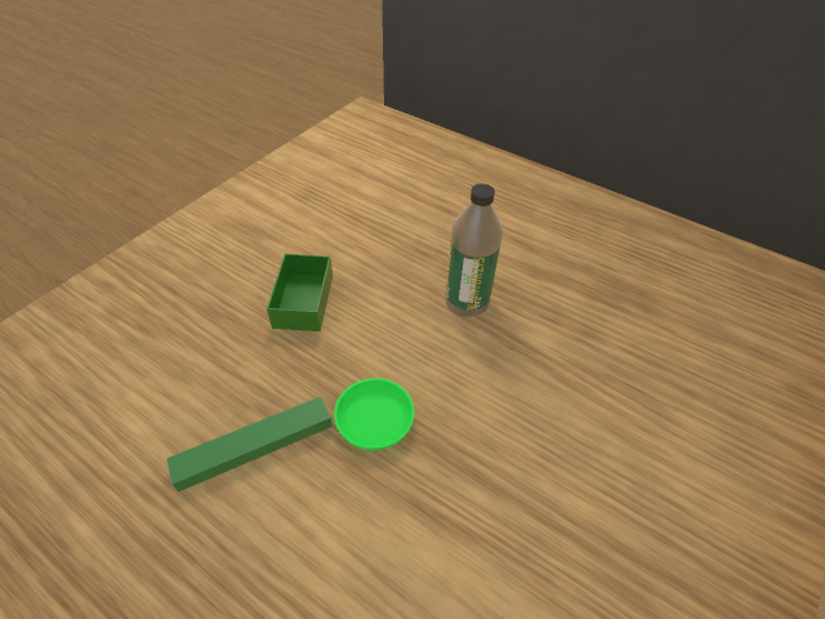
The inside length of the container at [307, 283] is 110 millimetres.
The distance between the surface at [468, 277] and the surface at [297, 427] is 304 millimetres.
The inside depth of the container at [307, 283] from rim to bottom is 41 millimetres.
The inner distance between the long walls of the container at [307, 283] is 67 millimetres.
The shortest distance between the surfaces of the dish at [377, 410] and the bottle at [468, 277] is 164 millimetres.
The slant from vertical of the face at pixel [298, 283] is 90°.
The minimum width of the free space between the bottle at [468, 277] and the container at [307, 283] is 180 millimetres.
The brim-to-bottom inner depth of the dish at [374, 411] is 16 millimetres.
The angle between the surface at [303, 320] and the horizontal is 90°.
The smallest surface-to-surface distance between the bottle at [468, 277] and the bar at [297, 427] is 244 millimetres.
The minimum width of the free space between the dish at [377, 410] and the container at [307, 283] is 117 millimetres.
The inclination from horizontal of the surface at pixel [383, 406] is 0°.
